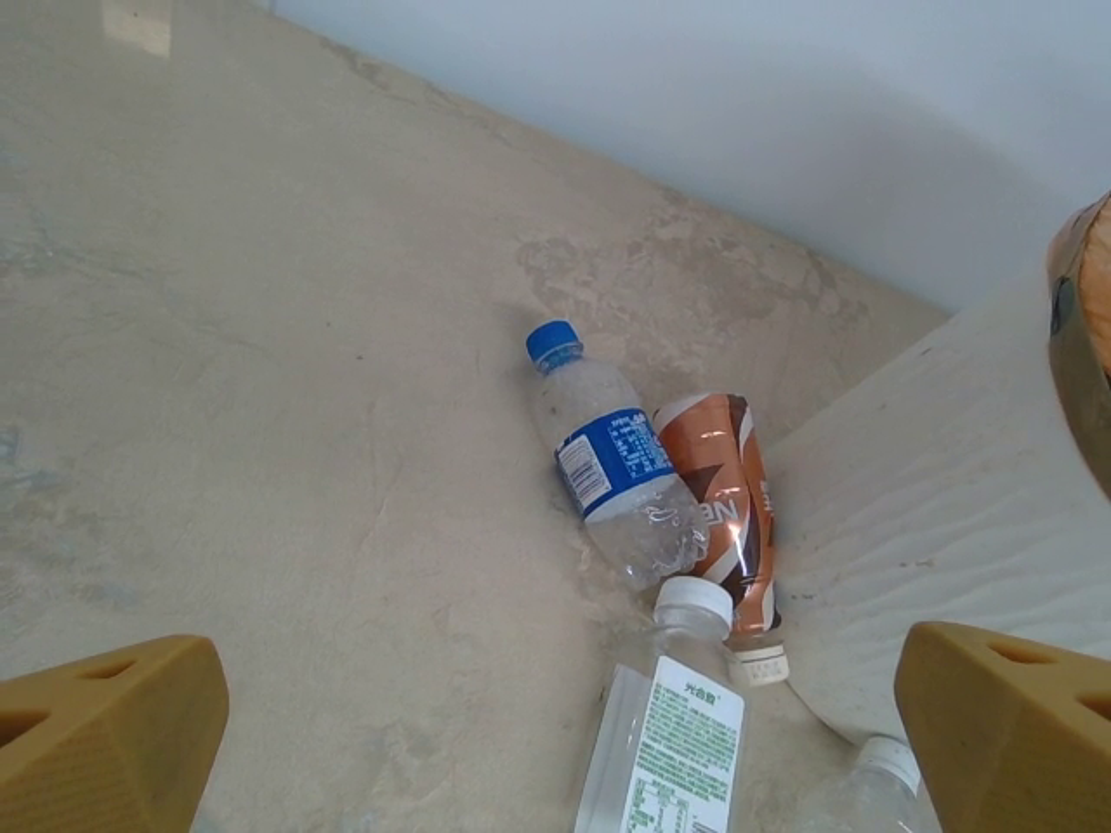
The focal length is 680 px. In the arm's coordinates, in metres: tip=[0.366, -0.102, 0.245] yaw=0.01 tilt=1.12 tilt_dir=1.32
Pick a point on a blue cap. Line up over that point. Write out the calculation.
Blue cap: at (549, 337)
Going straight down, the gripper lands at: (274, 789)
Offset right in the image ≈ 0.093 m
Offset up in the image ≈ 0.234 m
Image right, in the arm's axes = (cos(yaw), sin(yaw)) = (cos(0.01), sin(0.01)) = (1.000, 0.010)
Image up, in the arm's axes = (-sin(yaw), cos(yaw)) = (-0.010, 1.000)
Move = offset right × image right + offset up × image up = 0.093 × (1.000, 0.010) + 0.234 × (-0.010, 1.000) = (0.091, 0.235) m
Target = tip + move = (0.366, -0.102) + (0.091, 0.235) = (0.457, 0.133) m
Distance to move = √(0.091² + 0.235²) = 0.252 m
Lined up before the move (within 0.02 m)? 0.252 ≥ 0.02, so no
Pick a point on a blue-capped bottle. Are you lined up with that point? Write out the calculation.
Blue-capped bottle: at (643, 516)
Going straight down, the gripper lands at: (274, 789)
Offset right in the image ≈ 0.140 m
Offset up in the image ≈ 0.126 m
Image right, in the arm's axes = (cos(yaw), sin(yaw)) = (cos(0.01), sin(0.01)) = (1.000, 0.010)
Image up, in the arm's axes = (-sin(yaw), cos(yaw)) = (-0.010, 1.000)
Move = offset right × image right + offset up × image up = 0.140 × (1.000, 0.010) + 0.126 × (-0.010, 1.000) = (0.139, 0.127) m
Target = tip + move = (0.366, -0.102) + (0.139, 0.127) = (0.505, 0.025) m
Distance to move = √(0.139² + 0.127²) = 0.188 m
Lined up (within 0.02 m)? 0.188 ≥ 0.02, so no
